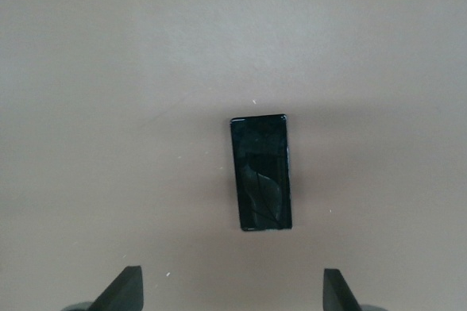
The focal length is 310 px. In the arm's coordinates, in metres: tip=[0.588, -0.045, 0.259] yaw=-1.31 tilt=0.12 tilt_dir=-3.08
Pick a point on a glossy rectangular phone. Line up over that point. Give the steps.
Glossy rectangular phone: at (261, 173)
Where the gripper would land: (250, 165)
Error right in the image: about 0.015 m
Error up in the image: about -0.011 m
Image right, in the arm's axes = (cos(yaw), sin(yaw)) = (cos(-1.31), sin(-1.31)) = (0.258, -0.966)
Image up, in the arm's axes = (-sin(yaw), cos(yaw)) = (0.966, 0.258)
Move = error right * image right + error up * image up = 0.015 * (0.258, -0.966) + (-0.011) * (0.966, 0.258) = (-0.007, -0.017) m
Target = tip + move = (0.588, -0.045) + (-0.007, -0.017) = (0.581, -0.062) m
Length of the move = sqrt((-0.007)^2 + (-0.017)^2) = 0.018 m
Lined up before the move (within 0.02 m)? 0.018 < 0.02, so yes
